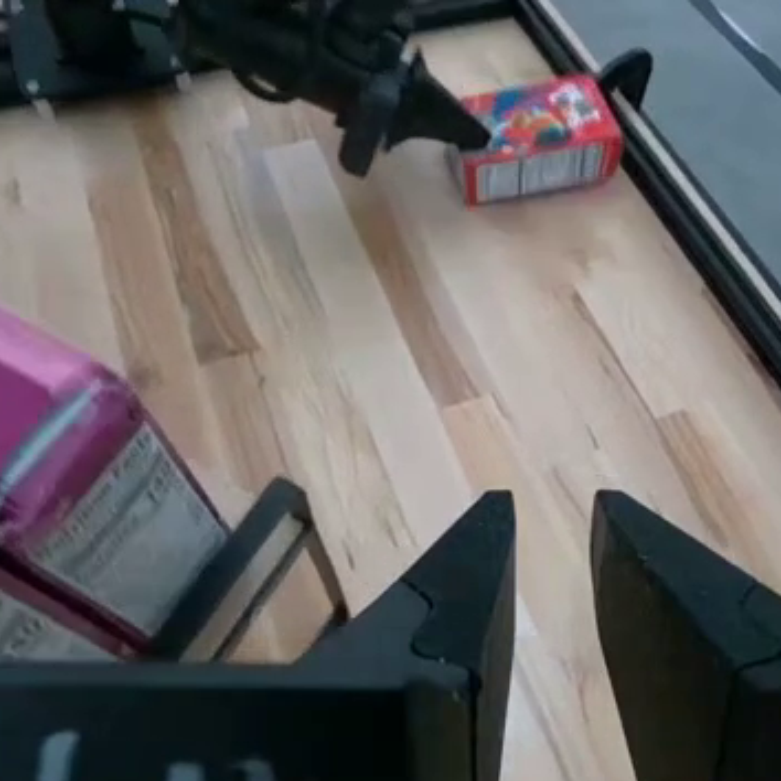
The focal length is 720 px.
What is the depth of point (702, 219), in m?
0.55
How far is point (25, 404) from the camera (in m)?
0.14
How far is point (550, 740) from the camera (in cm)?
36.9
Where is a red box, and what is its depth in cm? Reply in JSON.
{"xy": [554, 146], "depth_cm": 54.5}
